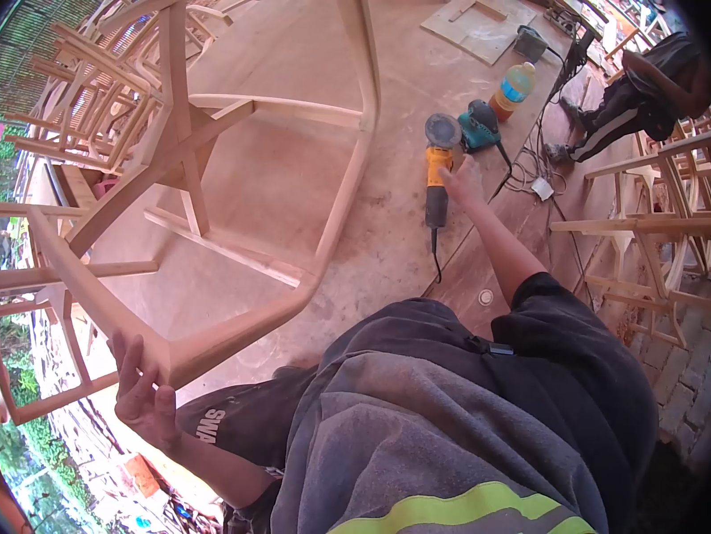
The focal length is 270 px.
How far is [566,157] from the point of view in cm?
123.0

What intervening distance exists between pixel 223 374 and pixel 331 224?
0.617 metres

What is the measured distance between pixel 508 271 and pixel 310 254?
495mm

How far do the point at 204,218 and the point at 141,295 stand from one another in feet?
1.525

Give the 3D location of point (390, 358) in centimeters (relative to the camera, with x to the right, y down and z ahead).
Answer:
(3.6, 9.2, 26.3)

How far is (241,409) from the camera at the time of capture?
428 mm

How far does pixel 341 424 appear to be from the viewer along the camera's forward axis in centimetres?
19.5

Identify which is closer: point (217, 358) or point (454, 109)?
point (217, 358)

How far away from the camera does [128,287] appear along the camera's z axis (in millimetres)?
793

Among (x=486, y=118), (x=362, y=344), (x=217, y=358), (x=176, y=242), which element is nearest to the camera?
(x=217, y=358)

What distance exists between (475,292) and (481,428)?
1391mm

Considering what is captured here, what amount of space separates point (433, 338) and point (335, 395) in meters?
0.155

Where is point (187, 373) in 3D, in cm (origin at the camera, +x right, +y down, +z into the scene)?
(-17.5, 11.4, 23.2)

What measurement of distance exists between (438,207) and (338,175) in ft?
0.959

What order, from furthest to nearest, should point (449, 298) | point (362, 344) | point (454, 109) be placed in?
point (449, 298) > point (454, 109) > point (362, 344)

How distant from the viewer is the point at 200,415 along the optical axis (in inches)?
15.83

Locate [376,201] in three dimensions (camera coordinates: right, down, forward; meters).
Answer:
(0.057, -0.172, 0.711)

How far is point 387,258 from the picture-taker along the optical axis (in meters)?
0.711

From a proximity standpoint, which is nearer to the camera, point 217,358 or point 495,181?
point 217,358

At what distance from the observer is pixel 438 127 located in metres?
0.583

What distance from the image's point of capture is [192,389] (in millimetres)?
803

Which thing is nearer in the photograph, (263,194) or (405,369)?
(405,369)

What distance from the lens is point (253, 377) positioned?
770 millimetres
